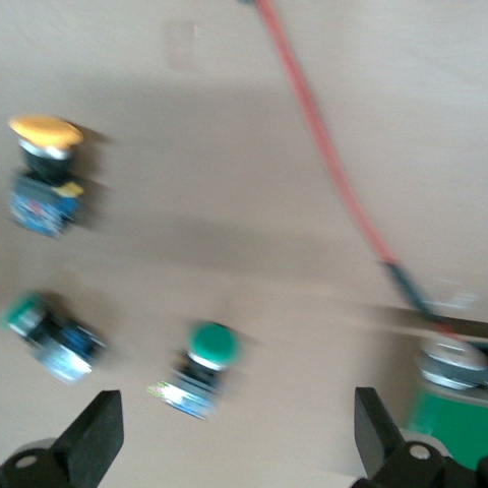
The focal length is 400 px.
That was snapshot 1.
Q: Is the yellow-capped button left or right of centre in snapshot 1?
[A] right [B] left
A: [B] left
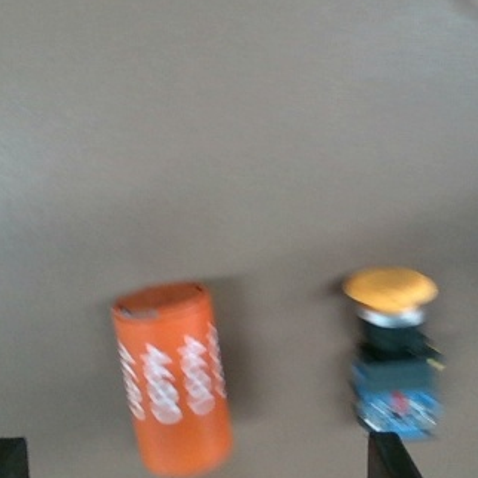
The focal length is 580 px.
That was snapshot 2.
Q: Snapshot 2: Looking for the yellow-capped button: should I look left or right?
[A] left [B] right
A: [B] right
